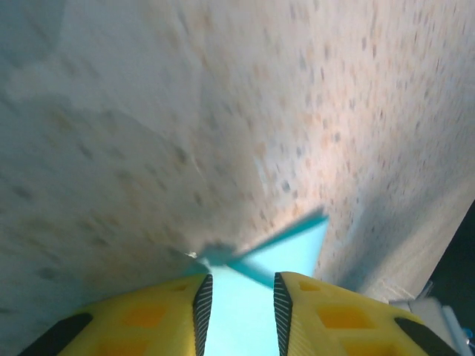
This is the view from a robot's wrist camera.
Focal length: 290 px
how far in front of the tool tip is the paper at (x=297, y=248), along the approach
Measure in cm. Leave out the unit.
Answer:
3.0
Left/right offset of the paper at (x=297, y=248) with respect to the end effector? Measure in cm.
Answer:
2.4 to the right
